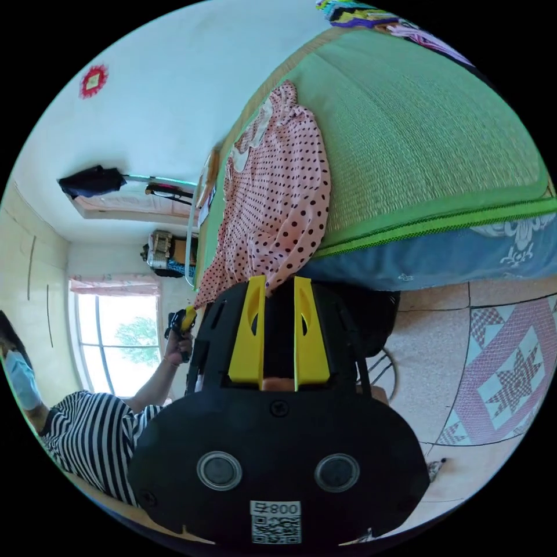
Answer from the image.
Depth-wise, of the spot at (144, 306) and the spot at (394, 261), the nearer is the spot at (394, 261).
Looking through the camera, the spot at (322, 179) is about 0.24 m away.
The picture puts the spot at (261, 185) at a depth of 0.45 m.
